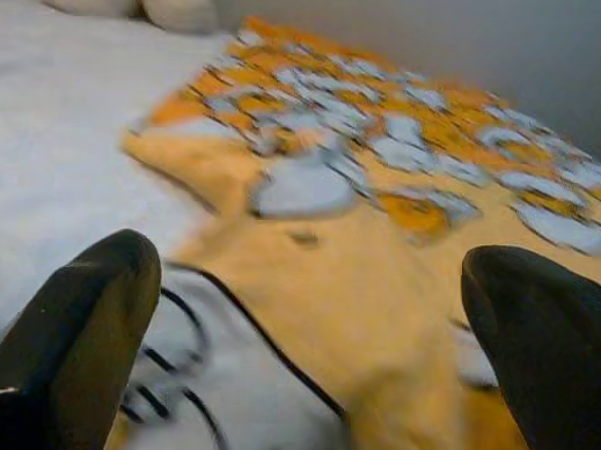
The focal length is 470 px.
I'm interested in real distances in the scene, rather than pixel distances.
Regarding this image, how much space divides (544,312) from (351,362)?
0.925 feet

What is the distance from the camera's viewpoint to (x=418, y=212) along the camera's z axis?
0.562m

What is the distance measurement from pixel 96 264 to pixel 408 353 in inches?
12.41

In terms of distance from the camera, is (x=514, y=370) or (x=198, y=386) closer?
(x=514, y=370)

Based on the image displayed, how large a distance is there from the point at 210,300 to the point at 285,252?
2.88 inches

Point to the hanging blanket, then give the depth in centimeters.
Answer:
[369, 289], 38.3 centimeters

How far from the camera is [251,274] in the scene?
1.263ft

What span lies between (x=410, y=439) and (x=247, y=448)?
0.120m

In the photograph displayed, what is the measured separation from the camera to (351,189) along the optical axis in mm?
463

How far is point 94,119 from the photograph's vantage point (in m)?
0.643

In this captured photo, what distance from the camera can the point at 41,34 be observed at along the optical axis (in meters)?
0.969

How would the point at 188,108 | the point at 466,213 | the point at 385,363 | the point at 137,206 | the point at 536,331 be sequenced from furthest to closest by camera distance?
the point at 188,108 → the point at 466,213 → the point at 137,206 → the point at 385,363 → the point at 536,331

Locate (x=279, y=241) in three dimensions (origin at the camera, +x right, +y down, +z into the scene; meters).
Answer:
(-0.018, 0.014, 0.401)

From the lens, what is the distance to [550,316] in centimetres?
7.7

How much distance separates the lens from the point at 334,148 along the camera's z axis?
0.502 meters

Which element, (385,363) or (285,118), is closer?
(385,363)

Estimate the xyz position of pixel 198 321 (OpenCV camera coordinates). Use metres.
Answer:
(-0.082, 0.077, 0.373)

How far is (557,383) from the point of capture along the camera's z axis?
76 millimetres
